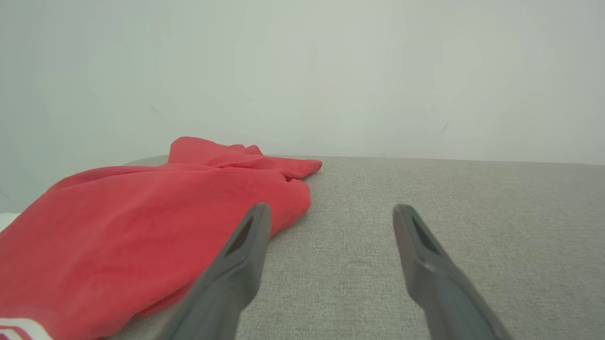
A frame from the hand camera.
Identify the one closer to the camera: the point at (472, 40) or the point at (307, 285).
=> point at (307, 285)
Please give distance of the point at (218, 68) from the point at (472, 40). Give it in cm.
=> 46.9
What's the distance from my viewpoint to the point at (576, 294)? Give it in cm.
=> 21.5
